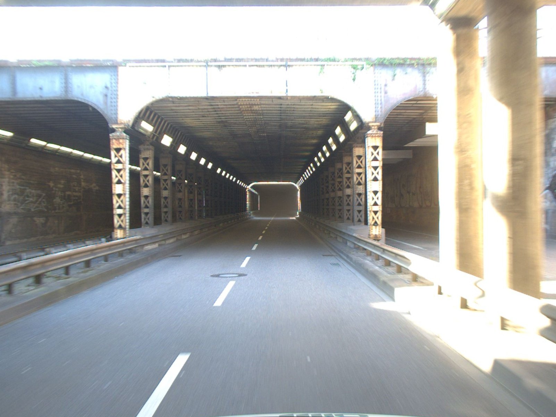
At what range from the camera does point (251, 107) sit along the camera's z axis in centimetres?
1900

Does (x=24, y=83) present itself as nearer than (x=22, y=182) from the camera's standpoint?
Yes

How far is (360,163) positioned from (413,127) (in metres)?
4.83

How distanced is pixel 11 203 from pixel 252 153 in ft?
50.9

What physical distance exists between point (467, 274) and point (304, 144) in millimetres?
23554

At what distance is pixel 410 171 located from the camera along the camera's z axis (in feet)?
126

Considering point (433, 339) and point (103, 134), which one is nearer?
point (433, 339)

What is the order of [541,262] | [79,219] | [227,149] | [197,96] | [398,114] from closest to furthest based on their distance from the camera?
[541,262], [197,96], [398,114], [79,219], [227,149]

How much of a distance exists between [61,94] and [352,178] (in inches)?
478

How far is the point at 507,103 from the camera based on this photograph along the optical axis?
21.8ft

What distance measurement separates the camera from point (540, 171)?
6.62 m

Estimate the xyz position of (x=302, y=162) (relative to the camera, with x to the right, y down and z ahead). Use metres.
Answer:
(1.91, -3.37, 43.03)

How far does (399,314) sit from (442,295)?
0.74 m

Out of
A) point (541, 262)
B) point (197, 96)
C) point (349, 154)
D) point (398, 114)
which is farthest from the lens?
point (349, 154)

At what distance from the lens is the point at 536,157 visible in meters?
6.60

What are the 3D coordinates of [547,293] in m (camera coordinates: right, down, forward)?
(2.86, 0.86, 5.87)

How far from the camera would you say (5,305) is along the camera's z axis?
867 cm

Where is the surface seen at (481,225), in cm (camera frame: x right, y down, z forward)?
(317, 26, 865)

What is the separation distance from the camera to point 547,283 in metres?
5.87

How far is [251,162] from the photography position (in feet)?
141

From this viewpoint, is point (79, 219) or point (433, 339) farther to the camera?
point (79, 219)

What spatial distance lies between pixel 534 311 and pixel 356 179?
1540 centimetres

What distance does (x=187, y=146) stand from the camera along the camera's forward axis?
88.9 ft
